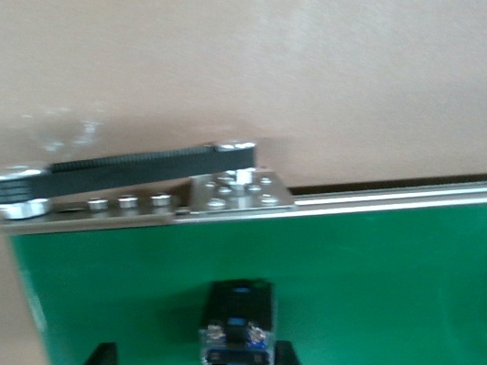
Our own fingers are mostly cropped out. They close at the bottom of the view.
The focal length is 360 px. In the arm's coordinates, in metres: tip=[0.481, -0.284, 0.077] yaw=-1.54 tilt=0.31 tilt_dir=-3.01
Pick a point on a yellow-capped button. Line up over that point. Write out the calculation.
Yellow-capped button: pixel (237, 339)
Spot straight below the gripper: (197, 332)
Offset right in the image ~ 0.018 m
Offset up in the image ~ 0.015 m
Image right, in the arm's axes = (cos(yaw), sin(yaw)) = (cos(-1.54), sin(-1.54)) = (0.031, -1.000)
Image up, in the arm's axes = (-sin(yaw), cos(yaw)) = (1.000, 0.031)
Move = offset right * image right + offset up * image up = 0.018 * (0.031, -1.000) + 0.015 * (1.000, 0.031) = (0.016, -0.018) m
Goal = tip + move = (0.481, -0.284) + (0.016, -0.018) = (0.497, -0.302) m
Distance to move = sqrt(0.016**2 + (-0.018)**2) = 0.024 m
Lined up before the move (within 0.02 m)? 0.024 >= 0.02, so no
